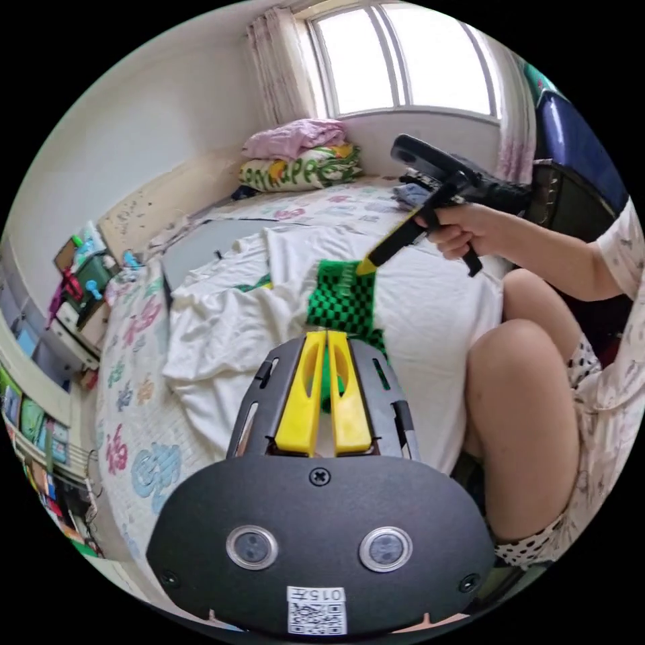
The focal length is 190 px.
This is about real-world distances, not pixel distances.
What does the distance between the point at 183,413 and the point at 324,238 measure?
0.792 m

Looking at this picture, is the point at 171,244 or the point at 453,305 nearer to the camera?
the point at 453,305

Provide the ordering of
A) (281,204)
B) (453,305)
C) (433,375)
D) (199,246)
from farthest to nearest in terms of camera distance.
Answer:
(281,204) > (199,246) > (453,305) > (433,375)

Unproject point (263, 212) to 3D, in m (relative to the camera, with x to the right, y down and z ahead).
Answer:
(-0.515, -0.974, 1.358)

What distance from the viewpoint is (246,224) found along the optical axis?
1159 mm

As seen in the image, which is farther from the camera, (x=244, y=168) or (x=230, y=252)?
(x=244, y=168)

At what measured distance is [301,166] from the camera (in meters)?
1.485

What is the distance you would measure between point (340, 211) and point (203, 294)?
91.1 cm

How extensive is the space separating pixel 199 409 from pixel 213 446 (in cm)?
10.3

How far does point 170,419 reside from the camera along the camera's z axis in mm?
388

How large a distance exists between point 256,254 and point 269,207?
1017mm

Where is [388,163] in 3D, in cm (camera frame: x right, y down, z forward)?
(76.7, -198.9, 166.9)

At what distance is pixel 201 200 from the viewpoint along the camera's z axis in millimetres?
2147

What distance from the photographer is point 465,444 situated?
271 millimetres

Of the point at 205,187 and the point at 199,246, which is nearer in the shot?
the point at 199,246

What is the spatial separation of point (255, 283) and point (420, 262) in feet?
1.890

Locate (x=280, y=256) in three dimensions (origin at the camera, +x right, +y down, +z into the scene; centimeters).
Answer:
(-17.3, -28.6, 69.9)

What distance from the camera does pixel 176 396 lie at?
429mm

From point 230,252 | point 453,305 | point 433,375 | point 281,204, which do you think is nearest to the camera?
point 433,375

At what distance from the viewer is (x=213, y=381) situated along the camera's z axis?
0.413m

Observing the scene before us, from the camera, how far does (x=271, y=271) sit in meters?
0.639

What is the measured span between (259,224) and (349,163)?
62.90 inches

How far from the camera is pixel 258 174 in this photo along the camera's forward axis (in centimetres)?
187.2
